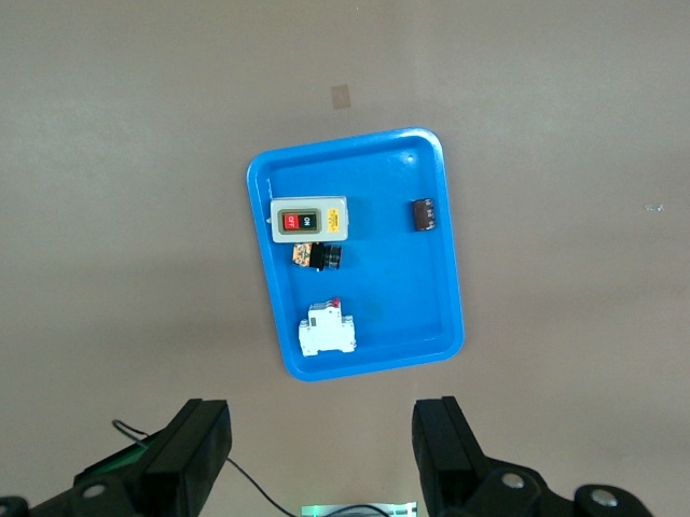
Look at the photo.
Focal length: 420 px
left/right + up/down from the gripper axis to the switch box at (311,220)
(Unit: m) left by 0.039 m, then up by 0.084 m
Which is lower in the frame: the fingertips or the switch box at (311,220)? the fingertips
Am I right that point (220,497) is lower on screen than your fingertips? yes
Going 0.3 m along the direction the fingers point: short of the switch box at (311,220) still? yes
